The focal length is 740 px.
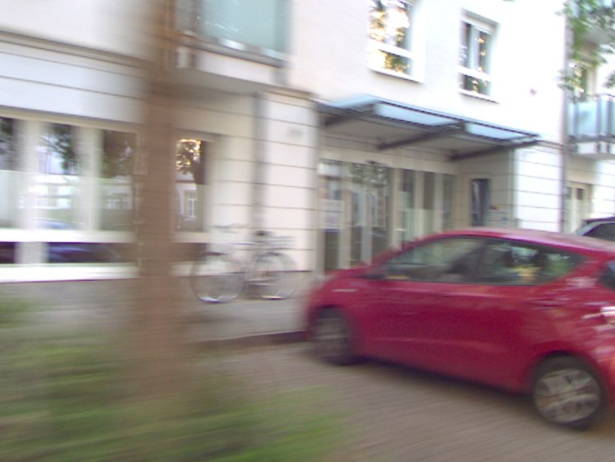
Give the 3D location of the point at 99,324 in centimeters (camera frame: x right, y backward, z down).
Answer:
(-229, -798, 99)

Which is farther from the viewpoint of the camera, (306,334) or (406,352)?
(306,334)

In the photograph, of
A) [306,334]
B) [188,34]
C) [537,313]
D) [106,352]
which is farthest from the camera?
[306,334]

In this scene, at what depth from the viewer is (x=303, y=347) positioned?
8.29m

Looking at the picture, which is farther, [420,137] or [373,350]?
[420,137]

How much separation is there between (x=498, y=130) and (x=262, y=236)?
23.9ft

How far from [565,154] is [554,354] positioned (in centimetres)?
1323

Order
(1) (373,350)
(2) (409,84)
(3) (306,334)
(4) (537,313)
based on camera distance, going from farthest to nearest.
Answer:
(2) (409,84) > (3) (306,334) > (1) (373,350) > (4) (537,313)

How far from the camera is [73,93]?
8991 millimetres

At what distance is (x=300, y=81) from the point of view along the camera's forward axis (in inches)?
470

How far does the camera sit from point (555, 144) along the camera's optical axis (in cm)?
1826

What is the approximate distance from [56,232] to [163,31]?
22.1 ft

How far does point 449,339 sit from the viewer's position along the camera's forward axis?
680 cm

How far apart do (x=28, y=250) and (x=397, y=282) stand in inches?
305

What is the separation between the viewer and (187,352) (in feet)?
24.3

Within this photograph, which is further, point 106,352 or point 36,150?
point 36,150

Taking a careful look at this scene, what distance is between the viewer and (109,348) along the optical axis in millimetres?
6823

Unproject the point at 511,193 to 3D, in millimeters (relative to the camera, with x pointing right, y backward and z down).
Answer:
(4426, -17046, -791)

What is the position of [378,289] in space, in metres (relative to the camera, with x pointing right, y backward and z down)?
(0.67, -7.31, 0.54)

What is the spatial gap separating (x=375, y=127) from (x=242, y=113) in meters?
4.06

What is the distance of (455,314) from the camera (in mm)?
6733

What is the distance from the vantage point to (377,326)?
728 centimetres

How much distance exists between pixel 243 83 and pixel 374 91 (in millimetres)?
3577
